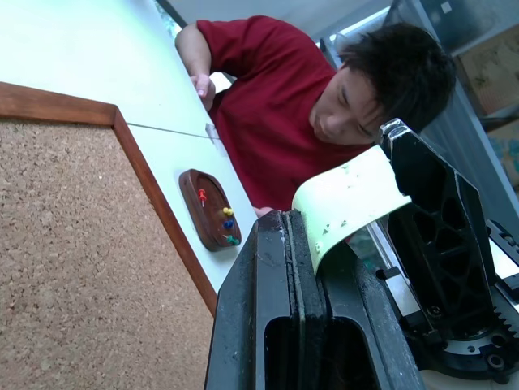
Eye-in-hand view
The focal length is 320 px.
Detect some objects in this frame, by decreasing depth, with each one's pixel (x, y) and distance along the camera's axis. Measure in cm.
1. brown wooden tray: [208, 220], 31.3 cm
2. cork board: [95, 292], 14.7 cm

